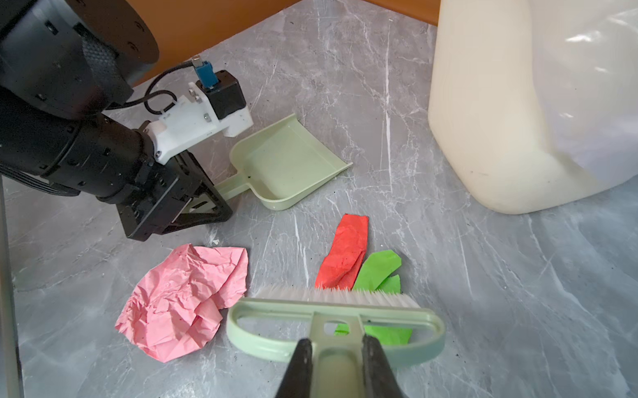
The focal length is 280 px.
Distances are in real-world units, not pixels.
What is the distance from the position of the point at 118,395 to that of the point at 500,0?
0.409 meters

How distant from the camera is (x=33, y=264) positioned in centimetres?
35.0

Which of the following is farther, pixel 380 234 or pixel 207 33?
pixel 207 33

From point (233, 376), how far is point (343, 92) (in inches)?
14.61

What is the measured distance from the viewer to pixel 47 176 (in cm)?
19.8

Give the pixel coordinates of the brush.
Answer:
(277, 340)

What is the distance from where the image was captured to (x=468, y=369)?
214 millimetres

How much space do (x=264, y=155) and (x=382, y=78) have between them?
0.727 feet

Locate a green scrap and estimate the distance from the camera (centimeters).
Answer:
(379, 269), 25.2 centimeters

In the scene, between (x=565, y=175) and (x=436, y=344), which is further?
(x=565, y=175)

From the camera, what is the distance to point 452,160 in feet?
1.000

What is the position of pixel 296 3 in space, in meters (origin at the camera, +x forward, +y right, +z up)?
(0.640, -0.050, 0.425)

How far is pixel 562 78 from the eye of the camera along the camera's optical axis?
134 millimetres

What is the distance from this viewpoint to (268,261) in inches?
11.71

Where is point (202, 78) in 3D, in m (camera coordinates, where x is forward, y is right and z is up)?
(0.241, -0.098, 0.097)

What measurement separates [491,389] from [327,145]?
29.1 cm

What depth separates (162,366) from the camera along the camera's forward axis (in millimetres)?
261

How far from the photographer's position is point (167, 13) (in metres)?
0.550

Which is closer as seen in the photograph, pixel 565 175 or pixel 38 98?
pixel 38 98
